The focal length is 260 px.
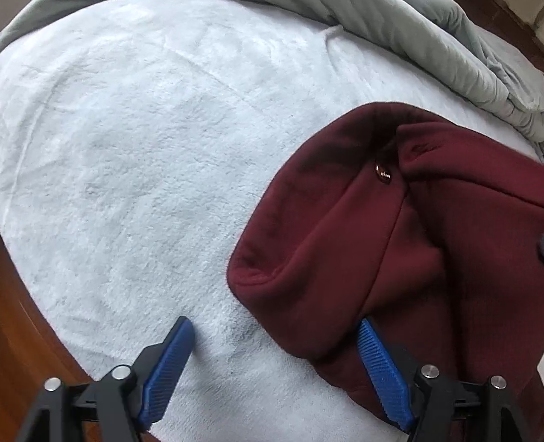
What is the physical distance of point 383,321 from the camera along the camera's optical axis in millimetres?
126

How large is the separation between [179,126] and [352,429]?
0.761ft

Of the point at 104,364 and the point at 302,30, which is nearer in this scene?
the point at 104,364

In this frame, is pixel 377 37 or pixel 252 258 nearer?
pixel 252 258

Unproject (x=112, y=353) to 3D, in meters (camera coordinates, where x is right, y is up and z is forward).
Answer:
(-0.084, -0.066, 0.106)

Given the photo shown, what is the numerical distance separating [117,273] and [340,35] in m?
0.43

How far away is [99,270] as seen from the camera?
118mm

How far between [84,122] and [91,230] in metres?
0.08

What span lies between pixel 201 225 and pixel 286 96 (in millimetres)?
142

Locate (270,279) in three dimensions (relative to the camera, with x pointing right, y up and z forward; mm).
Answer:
(-1, -28, 125)

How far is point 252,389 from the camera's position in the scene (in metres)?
0.12

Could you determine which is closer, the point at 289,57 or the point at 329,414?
the point at 329,414

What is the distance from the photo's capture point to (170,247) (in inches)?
5.31

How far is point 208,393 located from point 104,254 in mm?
93

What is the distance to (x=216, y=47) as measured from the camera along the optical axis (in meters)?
0.21

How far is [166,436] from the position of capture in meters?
0.10

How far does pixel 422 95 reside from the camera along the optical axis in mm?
348

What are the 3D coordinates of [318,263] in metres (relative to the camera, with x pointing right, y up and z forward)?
(0.023, -0.021, 0.128)

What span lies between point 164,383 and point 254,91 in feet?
0.69

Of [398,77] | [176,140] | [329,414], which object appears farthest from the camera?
[398,77]

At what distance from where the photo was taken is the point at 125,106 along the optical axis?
15.6 cm

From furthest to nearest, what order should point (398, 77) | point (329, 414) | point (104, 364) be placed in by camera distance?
point (398, 77), point (329, 414), point (104, 364)

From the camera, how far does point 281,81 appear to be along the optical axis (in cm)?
22.2
